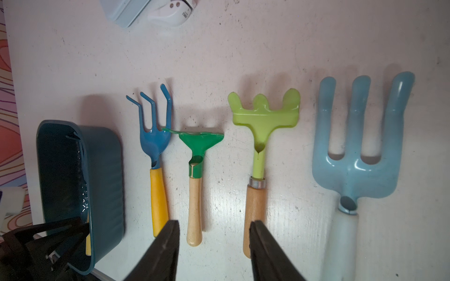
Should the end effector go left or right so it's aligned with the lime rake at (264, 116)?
Right

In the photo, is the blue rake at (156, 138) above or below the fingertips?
Above

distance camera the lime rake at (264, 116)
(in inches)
About 7.0 inches

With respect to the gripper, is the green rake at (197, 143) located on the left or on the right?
Left

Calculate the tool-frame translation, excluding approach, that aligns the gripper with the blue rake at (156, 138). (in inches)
3.8 inches left, 0.8 inches down

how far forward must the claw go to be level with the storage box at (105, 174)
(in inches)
About 5.6 inches

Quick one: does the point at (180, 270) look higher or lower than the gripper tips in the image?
Lower

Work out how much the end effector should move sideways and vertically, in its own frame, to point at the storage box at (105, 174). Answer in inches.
7.3 inches left, 2.9 inches down

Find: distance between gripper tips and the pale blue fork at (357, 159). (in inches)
About 5.9 inches

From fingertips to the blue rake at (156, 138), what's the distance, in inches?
About 7.4 inches

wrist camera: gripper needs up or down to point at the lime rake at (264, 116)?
Up

